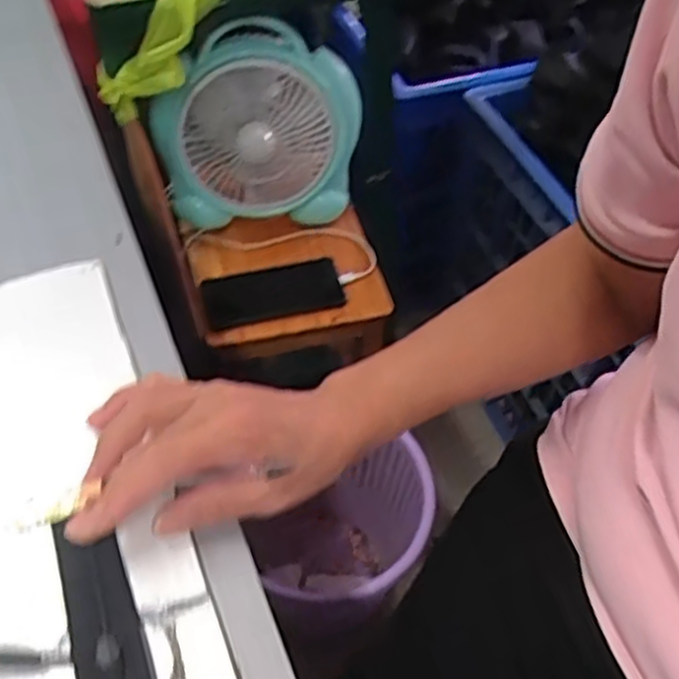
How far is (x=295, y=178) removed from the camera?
924mm

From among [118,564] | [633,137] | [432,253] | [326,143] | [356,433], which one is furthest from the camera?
[432,253]

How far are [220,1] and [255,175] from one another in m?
0.22

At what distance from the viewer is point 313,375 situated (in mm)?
910

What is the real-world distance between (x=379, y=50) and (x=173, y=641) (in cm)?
103.3

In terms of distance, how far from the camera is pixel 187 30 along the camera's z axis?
74.3 centimetres

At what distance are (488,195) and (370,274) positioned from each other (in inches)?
12.41

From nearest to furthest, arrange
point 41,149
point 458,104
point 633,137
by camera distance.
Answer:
point 633,137 < point 41,149 < point 458,104

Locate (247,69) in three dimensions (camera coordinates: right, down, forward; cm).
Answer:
(-10.5, -30.6, 85.2)

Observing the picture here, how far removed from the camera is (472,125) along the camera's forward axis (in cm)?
106.2

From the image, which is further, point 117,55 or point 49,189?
point 117,55

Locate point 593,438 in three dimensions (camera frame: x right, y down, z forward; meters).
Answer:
(0.141, 0.055, 0.425)

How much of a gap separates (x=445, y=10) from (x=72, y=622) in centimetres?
114.2

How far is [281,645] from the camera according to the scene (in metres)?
0.35

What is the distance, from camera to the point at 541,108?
1.06 metres

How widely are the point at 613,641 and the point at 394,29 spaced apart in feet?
3.35

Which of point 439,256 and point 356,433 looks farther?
point 439,256

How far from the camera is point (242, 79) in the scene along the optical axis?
33.97 inches

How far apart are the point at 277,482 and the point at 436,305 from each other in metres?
0.87

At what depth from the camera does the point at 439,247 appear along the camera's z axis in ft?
3.88

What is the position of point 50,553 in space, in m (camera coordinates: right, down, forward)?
(-0.143, 0.106, 0.361)

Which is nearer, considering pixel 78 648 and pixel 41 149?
pixel 78 648

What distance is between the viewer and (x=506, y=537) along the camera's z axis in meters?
0.51
